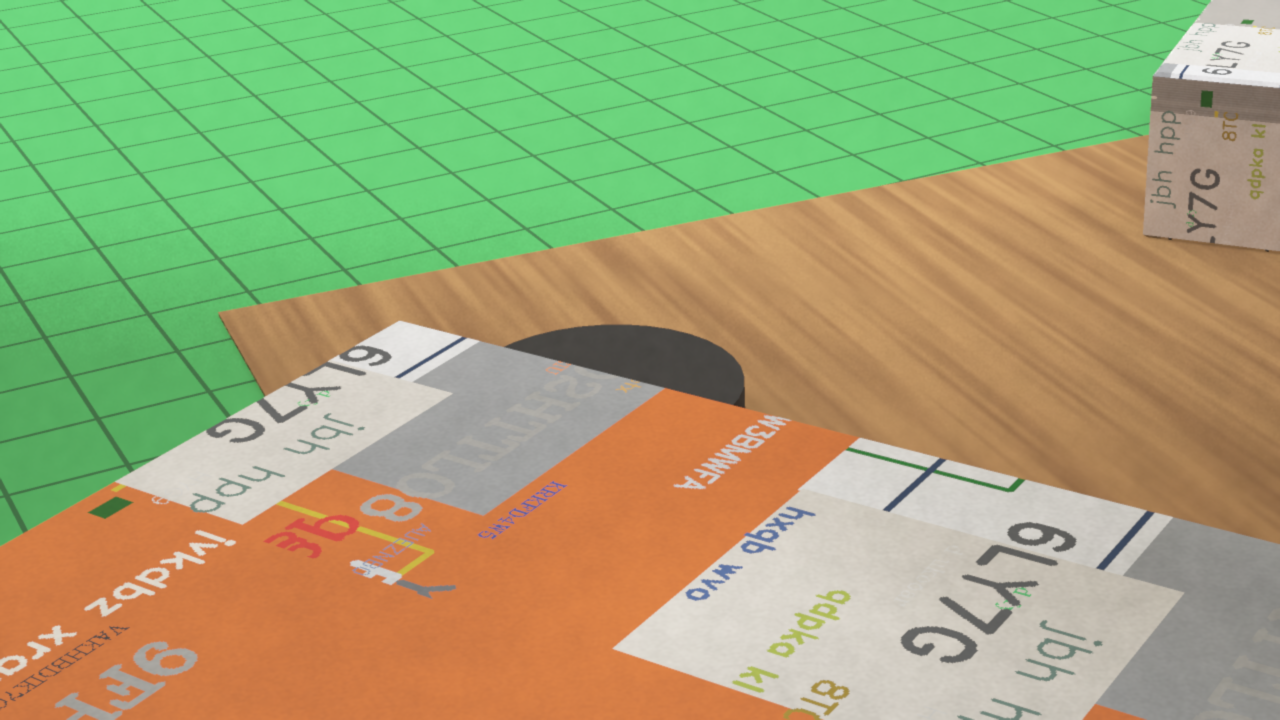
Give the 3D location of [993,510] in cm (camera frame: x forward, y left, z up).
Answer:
(28.7, -4.8, -2.0)

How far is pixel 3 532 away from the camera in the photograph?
366 mm

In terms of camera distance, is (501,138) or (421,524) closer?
(421,524)

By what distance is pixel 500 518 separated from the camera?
291 millimetres

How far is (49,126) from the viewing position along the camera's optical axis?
564mm

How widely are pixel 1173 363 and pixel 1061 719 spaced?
0.569 feet

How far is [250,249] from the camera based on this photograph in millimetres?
479

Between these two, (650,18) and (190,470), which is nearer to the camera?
(190,470)

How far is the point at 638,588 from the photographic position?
10.75 inches

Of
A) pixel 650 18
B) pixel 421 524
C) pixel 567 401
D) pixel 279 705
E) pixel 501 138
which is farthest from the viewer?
pixel 650 18

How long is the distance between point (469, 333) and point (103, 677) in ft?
0.59

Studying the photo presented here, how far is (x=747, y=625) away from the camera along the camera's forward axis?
0.26 m

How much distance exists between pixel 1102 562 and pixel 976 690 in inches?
1.35

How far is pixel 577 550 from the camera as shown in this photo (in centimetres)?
28.2

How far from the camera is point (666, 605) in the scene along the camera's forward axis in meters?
0.27

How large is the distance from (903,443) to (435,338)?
88mm

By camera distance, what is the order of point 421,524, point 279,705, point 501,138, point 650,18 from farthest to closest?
point 650,18 > point 501,138 > point 421,524 > point 279,705

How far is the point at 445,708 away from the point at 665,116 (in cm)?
31.8

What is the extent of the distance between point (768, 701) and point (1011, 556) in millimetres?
45

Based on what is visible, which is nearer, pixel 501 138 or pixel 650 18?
pixel 501 138

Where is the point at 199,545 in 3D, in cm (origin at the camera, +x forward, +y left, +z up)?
(28.8, 5.9, -2.5)

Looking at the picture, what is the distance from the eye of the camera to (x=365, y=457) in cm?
30.9

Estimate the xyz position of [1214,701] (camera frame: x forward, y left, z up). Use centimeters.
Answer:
(24.5, -6.6, -3.9)
